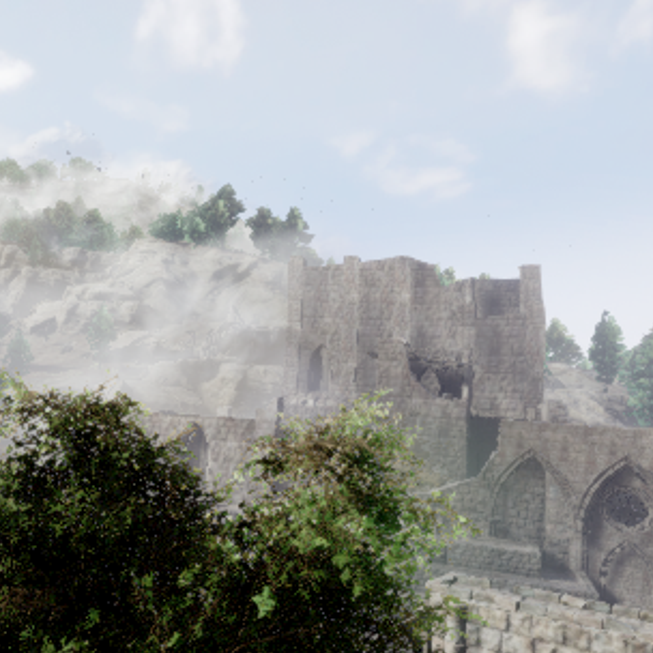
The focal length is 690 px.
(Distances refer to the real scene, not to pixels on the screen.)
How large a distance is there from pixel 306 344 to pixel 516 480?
2732 centimetres

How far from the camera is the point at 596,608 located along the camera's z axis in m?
18.4

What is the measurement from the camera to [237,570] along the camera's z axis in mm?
4751

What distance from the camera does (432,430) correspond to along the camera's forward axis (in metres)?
48.4

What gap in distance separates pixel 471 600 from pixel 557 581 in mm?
16694

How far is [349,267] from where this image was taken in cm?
6097

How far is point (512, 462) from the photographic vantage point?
1458 inches

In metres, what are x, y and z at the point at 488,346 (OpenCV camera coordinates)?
(12.24, 1.55, 57.91)

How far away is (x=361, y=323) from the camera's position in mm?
60410

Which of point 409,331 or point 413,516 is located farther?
point 409,331

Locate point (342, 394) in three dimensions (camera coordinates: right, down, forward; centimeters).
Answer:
(91, 567, 5948)

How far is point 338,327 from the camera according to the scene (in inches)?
2394

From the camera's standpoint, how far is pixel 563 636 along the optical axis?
668 inches

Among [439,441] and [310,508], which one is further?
[439,441]

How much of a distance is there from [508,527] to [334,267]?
30265 mm

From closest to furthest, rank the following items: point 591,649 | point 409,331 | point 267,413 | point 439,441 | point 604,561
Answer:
point 591,649
point 604,561
point 267,413
point 439,441
point 409,331

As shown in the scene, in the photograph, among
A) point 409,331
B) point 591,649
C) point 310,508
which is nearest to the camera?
point 310,508

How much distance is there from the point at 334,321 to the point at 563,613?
44.8 meters

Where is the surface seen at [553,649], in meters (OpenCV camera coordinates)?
(4.94, 7.33, 17.02)

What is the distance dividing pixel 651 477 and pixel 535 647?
65.8ft

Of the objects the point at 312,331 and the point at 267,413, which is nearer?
the point at 267,413

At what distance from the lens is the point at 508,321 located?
190 ft

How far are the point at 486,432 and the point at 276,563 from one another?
165 ft
